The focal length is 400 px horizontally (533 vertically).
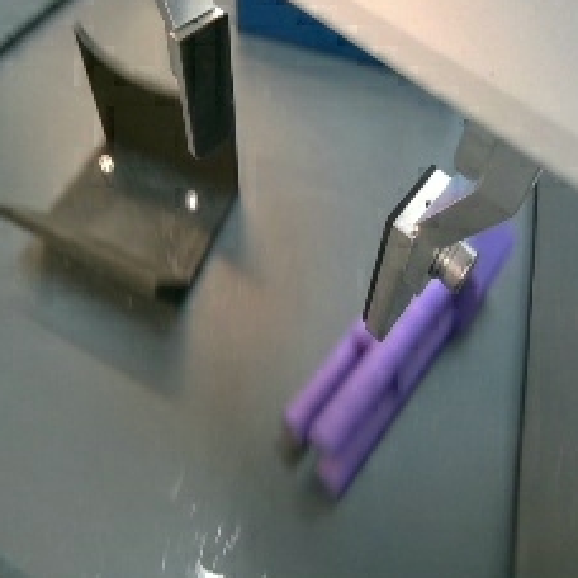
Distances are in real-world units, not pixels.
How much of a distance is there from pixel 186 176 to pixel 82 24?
0.765 ft

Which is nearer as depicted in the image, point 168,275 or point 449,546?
point 449,546

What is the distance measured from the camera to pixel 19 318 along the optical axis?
244 mm

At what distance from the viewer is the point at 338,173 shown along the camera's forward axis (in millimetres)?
315

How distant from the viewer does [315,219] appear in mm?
292

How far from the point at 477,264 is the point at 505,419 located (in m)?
0.068

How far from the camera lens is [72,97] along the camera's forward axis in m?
0.350

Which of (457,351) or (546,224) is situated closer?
(457,351)

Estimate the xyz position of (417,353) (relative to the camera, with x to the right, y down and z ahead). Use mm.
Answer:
(68, 26, 214)

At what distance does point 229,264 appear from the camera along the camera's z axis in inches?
10.64

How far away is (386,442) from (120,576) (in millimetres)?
144

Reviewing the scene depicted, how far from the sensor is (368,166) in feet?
1.053

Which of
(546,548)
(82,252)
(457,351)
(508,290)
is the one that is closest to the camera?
(546,548)

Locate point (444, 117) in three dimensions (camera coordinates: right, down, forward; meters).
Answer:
(0.137, -0.113, 0.353)

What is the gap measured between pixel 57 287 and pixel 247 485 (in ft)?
0.531

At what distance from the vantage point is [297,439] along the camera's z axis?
0.217 m

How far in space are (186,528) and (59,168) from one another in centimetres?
23.9

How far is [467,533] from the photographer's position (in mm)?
200

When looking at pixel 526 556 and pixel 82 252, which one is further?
pixel 82 252

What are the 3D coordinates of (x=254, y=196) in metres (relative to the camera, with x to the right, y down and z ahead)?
(-0.026, -0.053, 0.301)

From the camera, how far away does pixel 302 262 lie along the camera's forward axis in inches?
10.77

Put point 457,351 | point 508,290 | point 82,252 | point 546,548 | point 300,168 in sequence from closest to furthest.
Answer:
point 546,548
point 82,252
point 457,351
point 508,290
point 300,168
